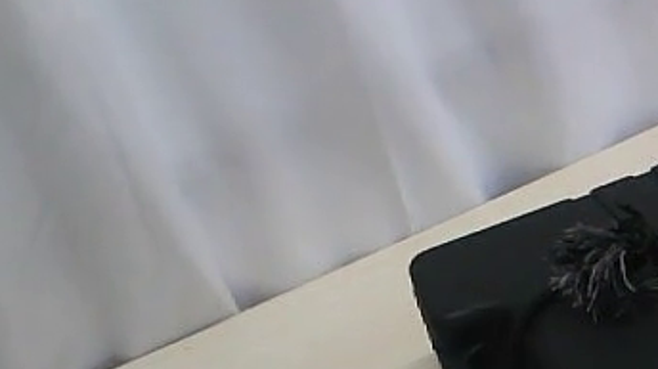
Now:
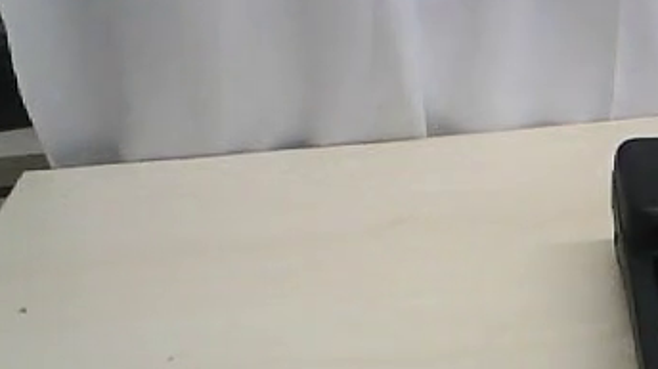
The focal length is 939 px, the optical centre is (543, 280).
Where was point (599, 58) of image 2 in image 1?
[378, 182]
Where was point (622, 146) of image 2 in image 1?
[412, 263]
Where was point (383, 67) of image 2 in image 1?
[170, 262]
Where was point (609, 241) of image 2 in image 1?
[432, 356]
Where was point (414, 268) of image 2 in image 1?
out of view
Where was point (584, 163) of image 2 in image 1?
[395, 284]
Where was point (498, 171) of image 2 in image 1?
[315, 321]
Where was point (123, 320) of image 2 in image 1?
out of view
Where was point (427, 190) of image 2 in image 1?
[249, 364]
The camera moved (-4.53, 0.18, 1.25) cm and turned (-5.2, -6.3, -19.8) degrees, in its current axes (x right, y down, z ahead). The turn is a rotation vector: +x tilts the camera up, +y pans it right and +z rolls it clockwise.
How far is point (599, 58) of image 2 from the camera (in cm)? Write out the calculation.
Match in image 1: (378, 182)
Lens distortion: small
Without the rotation = (378, 182) rotated by (5.2, 6.3, 19.8) degrees = (537, 65)
Disparity in x = 537 − 599 = -62 px
Pixels from centre = 537 − 543 = -6 px
Depth = (focal length × move right − pixels from centre × move ahead) ÷ disparity = (939 × (-4.53) − (-6) × 1.25) ÷ (-62) = (-4253.67 − (-7.5)) ÷ (-62) = -4246.17 ÷ (-62) = 68.5 cm
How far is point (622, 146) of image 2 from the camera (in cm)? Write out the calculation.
Match in image 1: (412, 263)
Lens distortion: small
Without the rotation = (412, 263) rotated by (5.2, 6.3, 19.8) degrees = (542, 154)
Disparity in x = 542 − 622 = -80 px
Pixels from centre = 542 − 543 = -1 px
Depth = (focal length × move right − pixels from centre × move ahead) ÷ disparity = (939 × (-4.53) − (-1) × 1.25) ÷ (-80) = (-4253.67 − (-1.25)) ÷ (-80) = -4252.42 ÷ (-80) = 53.2 cm
